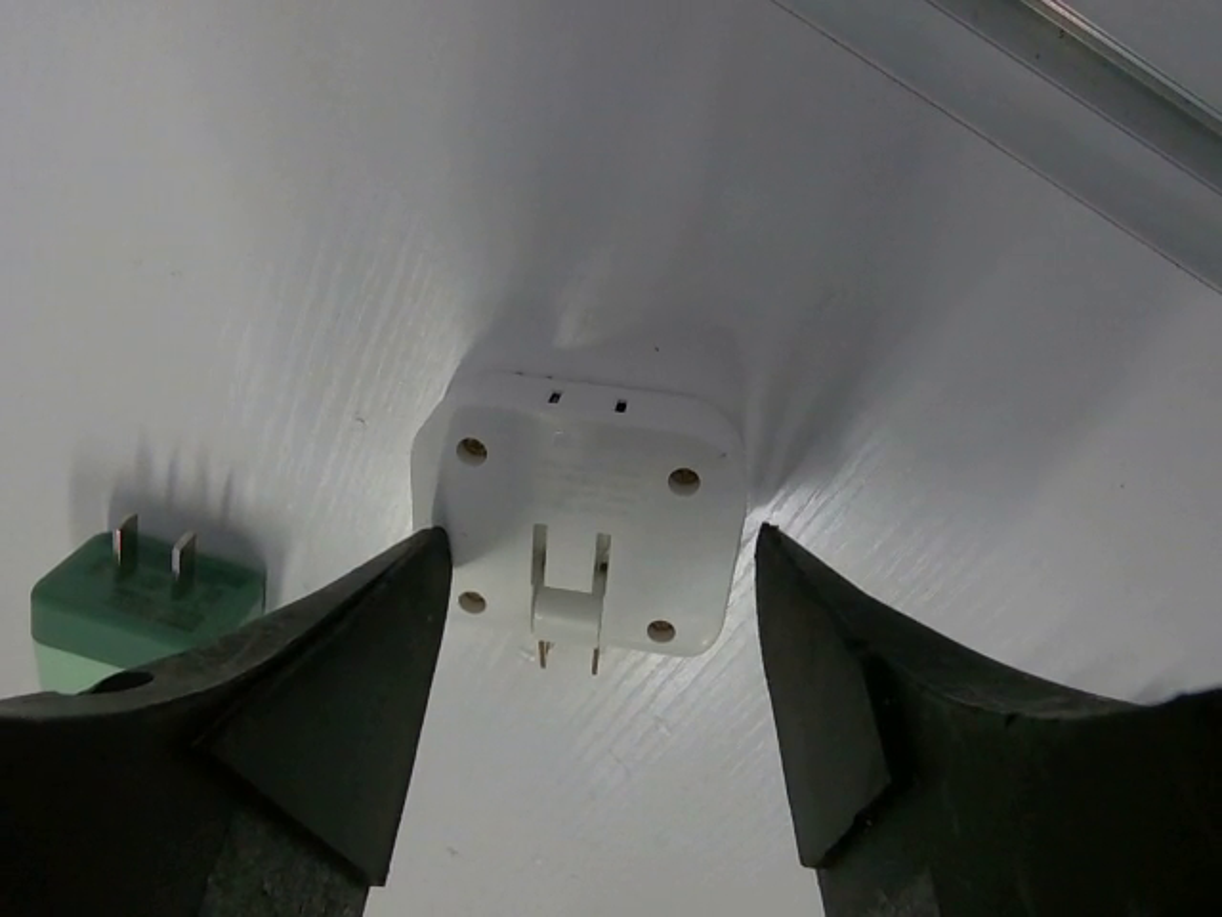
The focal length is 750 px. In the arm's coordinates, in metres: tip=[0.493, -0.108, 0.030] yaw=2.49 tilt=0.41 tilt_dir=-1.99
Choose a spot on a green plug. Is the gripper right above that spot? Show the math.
Green plug: at (134, 600)
Going straight down, the gripper lands at: (599, 547)
Gap right in the image: about -0.101 m
Gap up in the image: about -0.017 m
Image right, in the arm's axes = (cos(yaw), sin(yaw)) = (cos(2.49), sin(2.49)) = (-0.795, 0.606)
Image up, in the arm's axes = (-sin(yaw), cos(yaw)) = (-0.606, -0.795)
Move = gap right * image right + gap up * image up = -0.101 * (-0.795, 0.606) + (-0.017) * (-0.606, -0.795) = (0.091, -0.048) m
Goal = tip + move = (0.493, -0.108) + (0.091, -0.048) = (0.584, -0.156) m
Length of the move = sqrt(0.091^2 + (-0.048)^2) = 0.103 m
Lined up (within 0.02 m)? 0.103 >= 0.02, so no
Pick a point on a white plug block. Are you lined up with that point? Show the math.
White plug block: at (587, 501)
Going straight down, the gripper lands at: (599, 547)
Gap right in the image: about -0.002 m
Gap up in the image: about 0.012 m
Image right, in the arm's axes = (cos(yaw), sin(yaw)) = (cos(2.49), sin(2.49)) = (-0.795, 0.606)
Image up, in the arm's axes = (-sin(yaw), cos(yaw)) = (-0.606, -0.795)
Move = gap right * image right + gap up * image up = -0.002 * (-0.795, 0.606) + 0.012 * (-0.606, -0.795) = (-0.006, -0.011) m
Goal = tip + move = (0.493, -0.108) + (-0.006, -0.011) = (0.487, -0.119) m
Length of the move = sqrt((-0.006)^2 + (-0.011)^2) = 0.013 m
Lined up (within 0.02 m)? 0.013 < 0.02, so yes
